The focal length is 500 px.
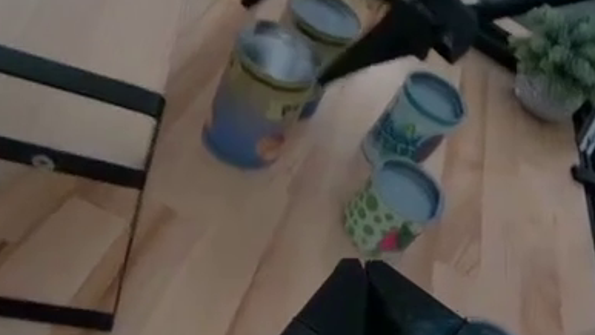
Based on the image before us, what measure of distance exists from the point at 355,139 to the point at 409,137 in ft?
0.22

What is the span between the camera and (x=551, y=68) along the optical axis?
0.62 metres

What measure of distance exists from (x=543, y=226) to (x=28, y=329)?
488 millimetres

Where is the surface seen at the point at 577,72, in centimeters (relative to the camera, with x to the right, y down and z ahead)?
(34.2, -11.6, 59.6)

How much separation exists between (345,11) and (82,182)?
10.23 inches

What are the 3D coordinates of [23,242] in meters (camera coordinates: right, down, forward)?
(-0.169, 0.046, 0.312)

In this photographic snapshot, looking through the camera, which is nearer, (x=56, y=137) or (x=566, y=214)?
(x=56, y=137)

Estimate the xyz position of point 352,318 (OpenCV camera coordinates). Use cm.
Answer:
(0.8, 2.3, 7.4)

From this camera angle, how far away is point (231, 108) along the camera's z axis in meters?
0.38

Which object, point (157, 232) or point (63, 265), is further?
point (157, 232)

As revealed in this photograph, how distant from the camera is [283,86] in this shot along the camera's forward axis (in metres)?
0.35

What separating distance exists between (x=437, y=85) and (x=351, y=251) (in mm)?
178

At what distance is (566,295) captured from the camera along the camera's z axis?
0.47m

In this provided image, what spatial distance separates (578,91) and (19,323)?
2.099 ft

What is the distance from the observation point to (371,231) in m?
0.39

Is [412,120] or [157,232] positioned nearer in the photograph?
[157,232]

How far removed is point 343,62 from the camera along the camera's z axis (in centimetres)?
33.4

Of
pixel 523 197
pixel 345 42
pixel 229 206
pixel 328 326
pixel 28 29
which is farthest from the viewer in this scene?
pixel 523 197

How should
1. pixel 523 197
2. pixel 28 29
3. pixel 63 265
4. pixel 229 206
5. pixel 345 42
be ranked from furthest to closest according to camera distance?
1. pixel 523 197
2. pixel 345 42
3. pixel 229 206
4. pixel 63 265
5. pixel 28 29

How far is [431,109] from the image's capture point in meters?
0.43

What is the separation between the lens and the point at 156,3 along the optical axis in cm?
26.4

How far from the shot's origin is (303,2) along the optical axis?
1.404 ft

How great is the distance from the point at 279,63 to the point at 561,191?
16.48 inches
